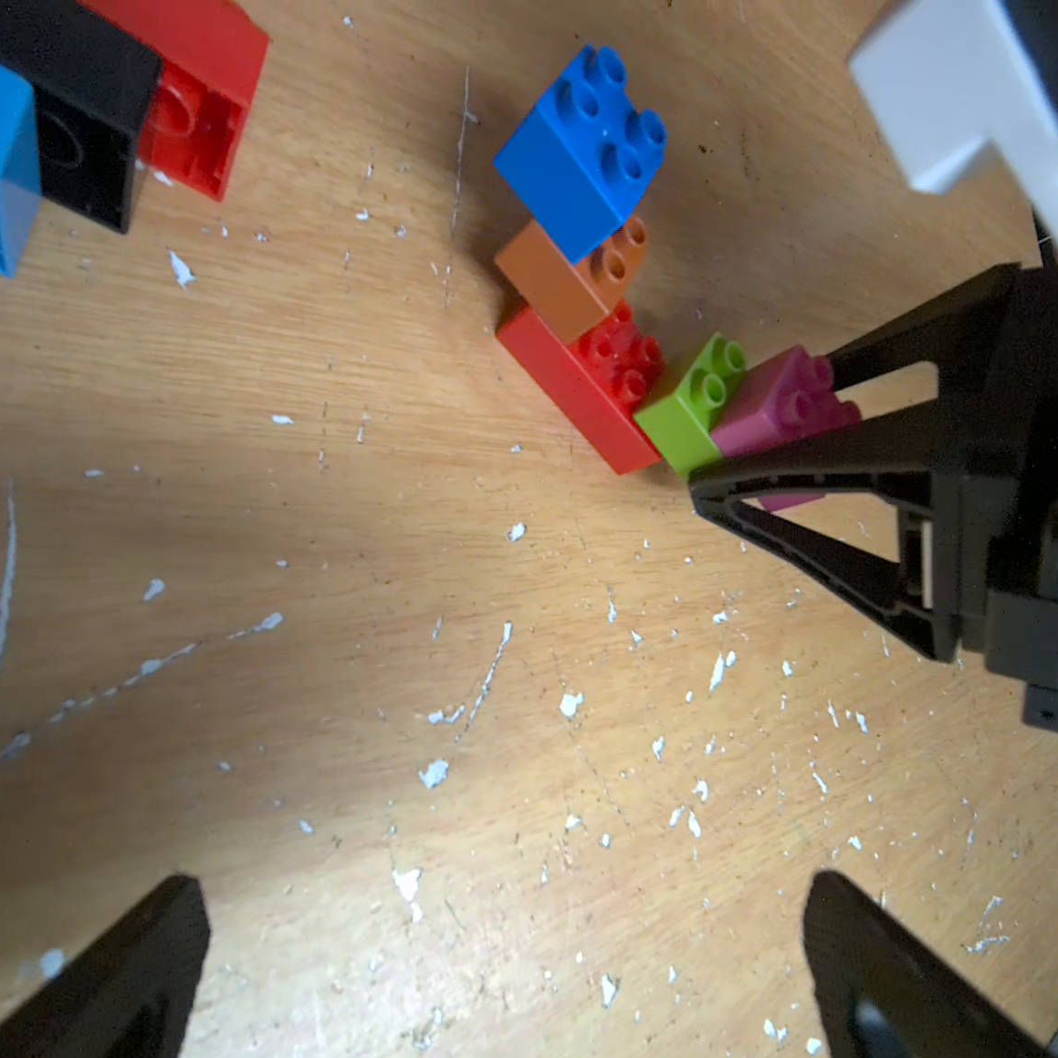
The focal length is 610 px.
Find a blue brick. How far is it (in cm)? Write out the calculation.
Pixel: (582, 157)
Opposite edges: (534, 107), (641, 197)
Span in pixels = √((641 - 534)² + (197 - 107)²) = 140 px
Real span ≈ 3.3 cm
Depth = focal length × real span / span in pixels = 610 × 3.3 / 140 = 14.4 cm
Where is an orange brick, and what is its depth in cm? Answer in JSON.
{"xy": [570, 294], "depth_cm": 17.2}
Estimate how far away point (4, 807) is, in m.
0.115
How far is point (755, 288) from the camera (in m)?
0.294
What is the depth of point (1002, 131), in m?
0.090
